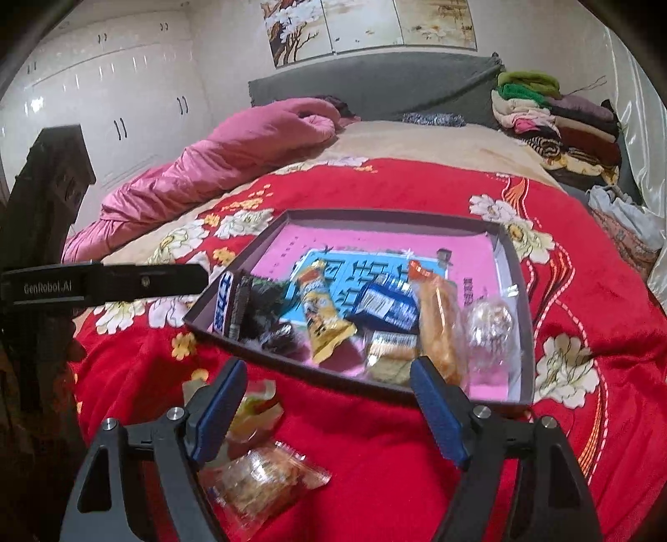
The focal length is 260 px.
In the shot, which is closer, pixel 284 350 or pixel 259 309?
pixel 284 350

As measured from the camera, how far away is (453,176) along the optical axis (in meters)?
0.46

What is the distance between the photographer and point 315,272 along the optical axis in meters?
0.25

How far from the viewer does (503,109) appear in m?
1.04

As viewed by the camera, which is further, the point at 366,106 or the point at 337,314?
the point at 366,106

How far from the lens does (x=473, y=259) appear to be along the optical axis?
0.817 ft

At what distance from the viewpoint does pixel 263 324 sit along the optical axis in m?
0.22

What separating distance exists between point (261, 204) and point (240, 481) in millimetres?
460

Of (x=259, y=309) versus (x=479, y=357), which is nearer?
(x=479, y=357)

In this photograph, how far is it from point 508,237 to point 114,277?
333 millimetres

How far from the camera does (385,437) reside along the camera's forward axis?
0.481 feet

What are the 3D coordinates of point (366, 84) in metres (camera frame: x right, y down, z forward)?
(0.272, -1.579, 1.467)

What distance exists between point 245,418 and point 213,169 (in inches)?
28.83

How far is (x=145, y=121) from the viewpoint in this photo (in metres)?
1.50

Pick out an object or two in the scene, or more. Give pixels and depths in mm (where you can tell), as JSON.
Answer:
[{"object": "pink quilt", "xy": [217, 163], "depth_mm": 652}, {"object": "clear-wrapped round pastry", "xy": [490, 321]}, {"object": "grey headboard", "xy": [375, 84], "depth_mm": 1438}, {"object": "yellowish snack", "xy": [262, 481], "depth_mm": 125}]

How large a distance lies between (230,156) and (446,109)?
1.60 metres

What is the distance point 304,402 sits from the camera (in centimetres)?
17.0

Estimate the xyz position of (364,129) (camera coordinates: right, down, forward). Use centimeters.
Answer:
(19.0, -92.0, 122.8)
